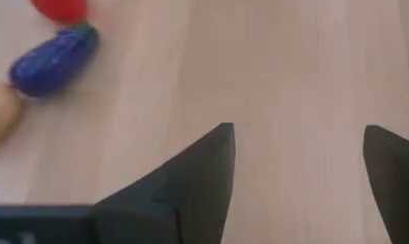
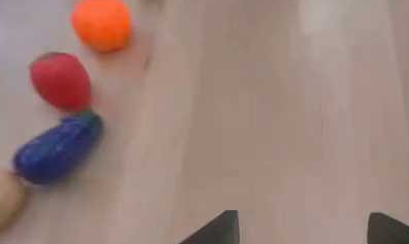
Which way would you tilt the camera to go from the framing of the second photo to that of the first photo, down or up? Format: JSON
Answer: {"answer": "down"}
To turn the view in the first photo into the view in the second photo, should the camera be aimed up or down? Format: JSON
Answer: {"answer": "up"}
